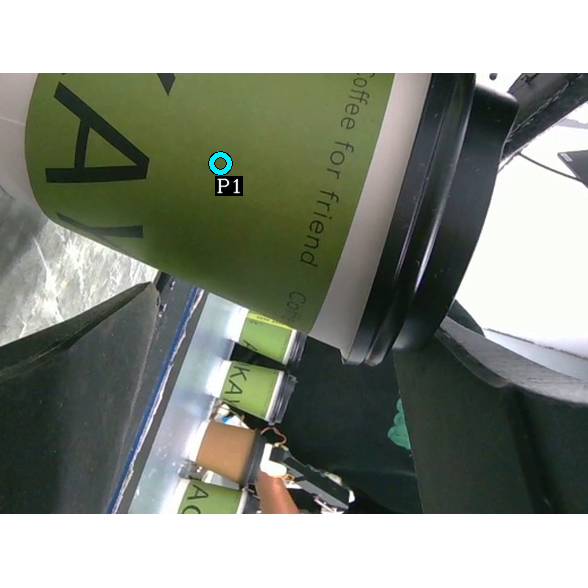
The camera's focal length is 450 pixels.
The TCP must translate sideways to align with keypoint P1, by 0.8 centimeters to the left.
